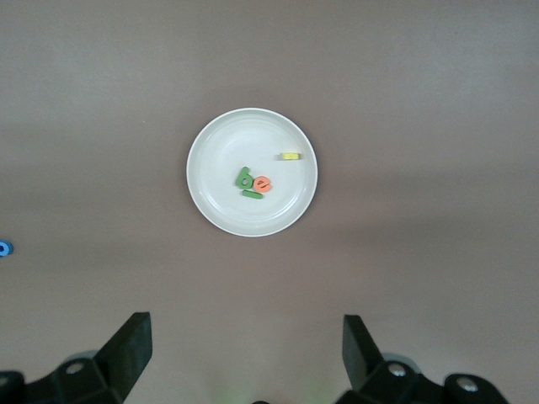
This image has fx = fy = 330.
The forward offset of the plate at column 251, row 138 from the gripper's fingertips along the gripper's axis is 13.8 in.
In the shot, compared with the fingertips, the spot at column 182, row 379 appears lower.
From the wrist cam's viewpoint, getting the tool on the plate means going up.
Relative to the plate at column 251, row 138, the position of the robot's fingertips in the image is lower.
